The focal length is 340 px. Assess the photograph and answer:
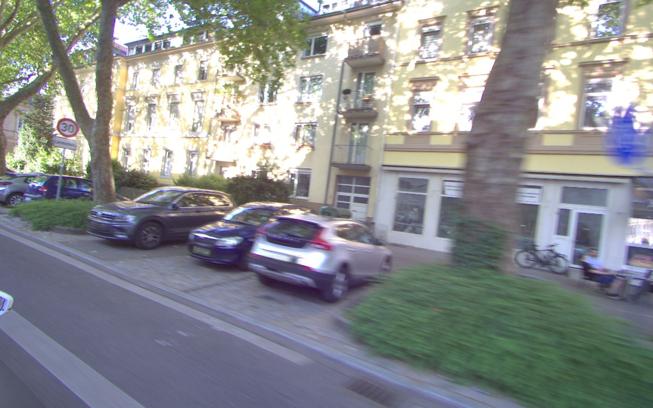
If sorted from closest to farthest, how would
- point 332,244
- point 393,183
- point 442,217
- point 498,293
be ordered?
point 498,293 → point 332,244 → point 442,217 → point 393,183

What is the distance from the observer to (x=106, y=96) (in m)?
10.9

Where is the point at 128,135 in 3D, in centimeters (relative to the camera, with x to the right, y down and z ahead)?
(-1820, -685, 3058)

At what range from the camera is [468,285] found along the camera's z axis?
15.2ft

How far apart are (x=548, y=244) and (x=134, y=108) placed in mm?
33421

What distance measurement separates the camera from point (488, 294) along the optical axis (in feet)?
14.7

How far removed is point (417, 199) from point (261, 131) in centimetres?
1167

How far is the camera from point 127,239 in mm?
8146

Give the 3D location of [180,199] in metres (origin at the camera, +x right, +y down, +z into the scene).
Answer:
(-4.19, -0.38, 9.54)

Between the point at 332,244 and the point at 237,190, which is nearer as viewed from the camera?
the point at 332,244

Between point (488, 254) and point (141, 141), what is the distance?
104 feet

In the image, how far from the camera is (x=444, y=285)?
475 centimetres

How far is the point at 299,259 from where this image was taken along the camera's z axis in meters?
5.61

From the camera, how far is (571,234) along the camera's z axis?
44.4 feet

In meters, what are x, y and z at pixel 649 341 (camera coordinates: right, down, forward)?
(5.95, 2.29, 6.22)

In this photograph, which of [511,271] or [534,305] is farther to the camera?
[511,271]

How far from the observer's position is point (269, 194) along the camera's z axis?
673 inches

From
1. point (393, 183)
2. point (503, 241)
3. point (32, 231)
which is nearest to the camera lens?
point (503, 241)

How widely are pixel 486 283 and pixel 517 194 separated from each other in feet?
4.85

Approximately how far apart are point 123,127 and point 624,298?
120 ft

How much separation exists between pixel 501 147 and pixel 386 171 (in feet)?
42.3

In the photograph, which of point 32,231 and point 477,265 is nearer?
point 477,265

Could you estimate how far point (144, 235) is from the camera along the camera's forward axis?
28.0ft
